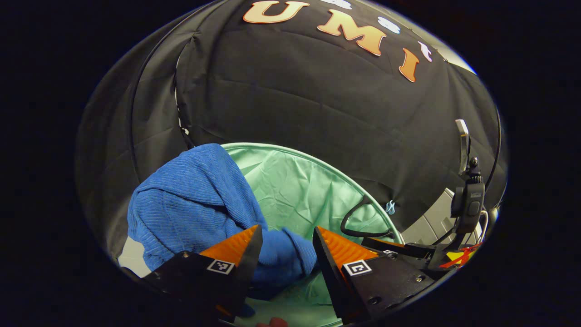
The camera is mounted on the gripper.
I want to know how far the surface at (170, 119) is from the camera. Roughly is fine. I'd say 20 inches.
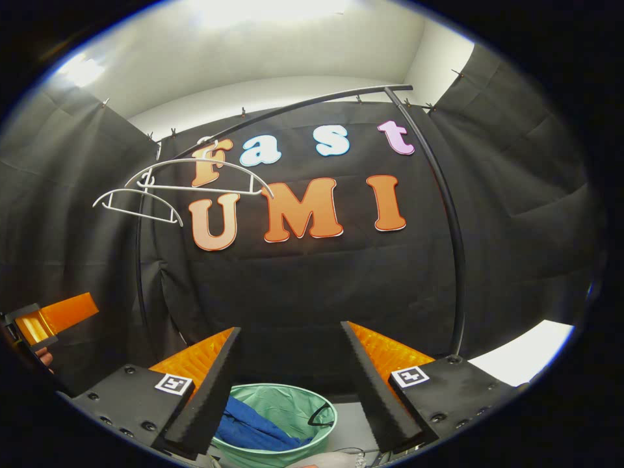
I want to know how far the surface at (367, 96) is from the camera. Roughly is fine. I'd say 47 inches.
